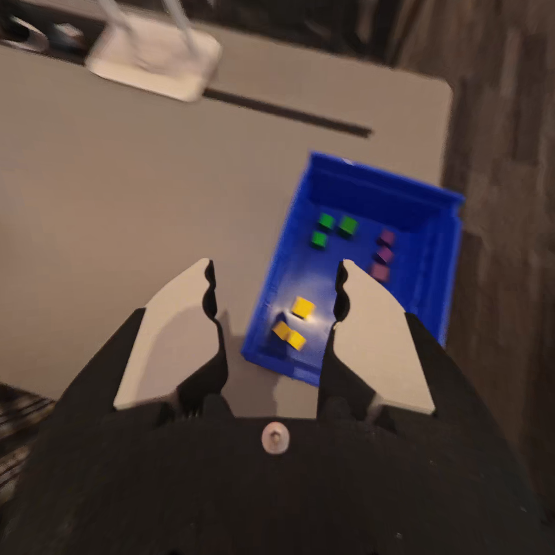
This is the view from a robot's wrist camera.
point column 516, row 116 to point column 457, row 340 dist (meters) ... 1.390
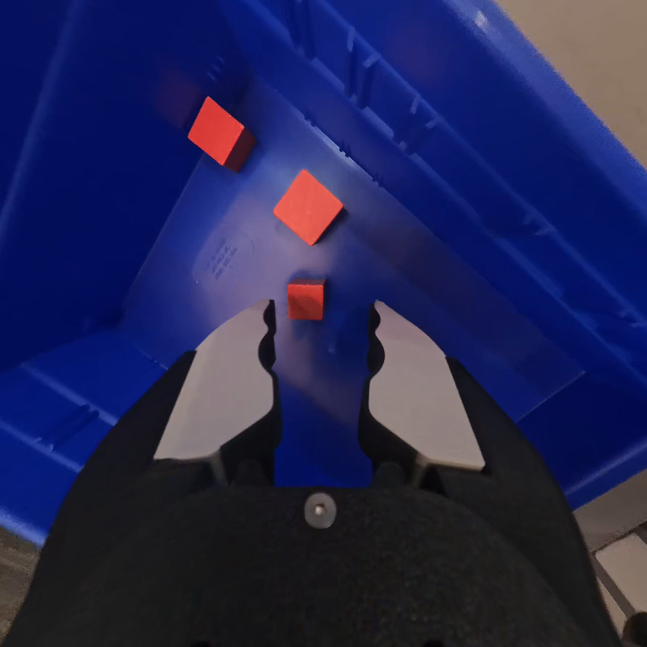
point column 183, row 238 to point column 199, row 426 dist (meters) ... 0.136
